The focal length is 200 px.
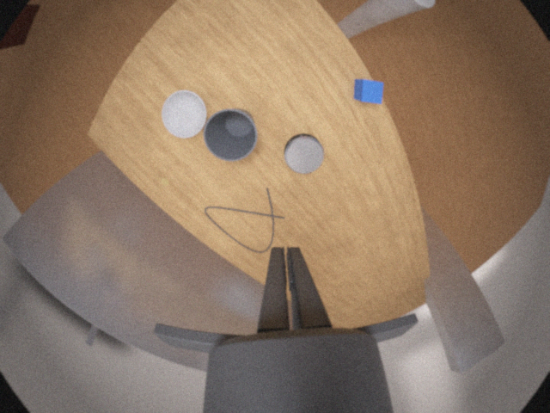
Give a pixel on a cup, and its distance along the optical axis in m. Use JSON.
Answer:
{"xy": [230, 134], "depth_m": 0.396}

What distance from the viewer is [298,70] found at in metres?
0.326

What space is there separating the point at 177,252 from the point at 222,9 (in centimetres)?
75.5

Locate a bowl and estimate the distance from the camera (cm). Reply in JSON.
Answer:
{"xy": [184, 114], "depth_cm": 36.7}

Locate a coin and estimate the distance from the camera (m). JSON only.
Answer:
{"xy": [165, 181], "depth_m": 0.465}

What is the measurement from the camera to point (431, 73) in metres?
0.827

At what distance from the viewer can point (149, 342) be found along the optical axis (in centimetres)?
39.5

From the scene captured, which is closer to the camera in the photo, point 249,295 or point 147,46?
point 147,46

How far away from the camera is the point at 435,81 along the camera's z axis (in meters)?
0.854

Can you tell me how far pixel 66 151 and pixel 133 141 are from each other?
1.778 meters

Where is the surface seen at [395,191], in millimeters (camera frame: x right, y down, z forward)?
(340, -42, 488)

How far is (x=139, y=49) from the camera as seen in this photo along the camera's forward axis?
0.266 m

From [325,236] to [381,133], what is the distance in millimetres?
332

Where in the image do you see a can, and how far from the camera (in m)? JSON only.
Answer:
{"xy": [303, 153], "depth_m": 0.395}

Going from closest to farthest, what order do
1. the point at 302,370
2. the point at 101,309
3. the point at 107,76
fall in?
the point at 302,370 → the point at 101,309 → the point at 107,76

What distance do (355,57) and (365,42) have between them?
0.885 meters

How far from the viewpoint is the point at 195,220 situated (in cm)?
54.3

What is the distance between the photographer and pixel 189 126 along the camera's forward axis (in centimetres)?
38.3

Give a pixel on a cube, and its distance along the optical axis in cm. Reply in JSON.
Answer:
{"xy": [368, 90], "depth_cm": 30.5}

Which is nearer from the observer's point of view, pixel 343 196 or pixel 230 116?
pixel 230 116

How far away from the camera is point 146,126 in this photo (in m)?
0.378

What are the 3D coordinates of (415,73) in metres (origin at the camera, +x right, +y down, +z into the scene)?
(0.909, -0.859, 0.853)
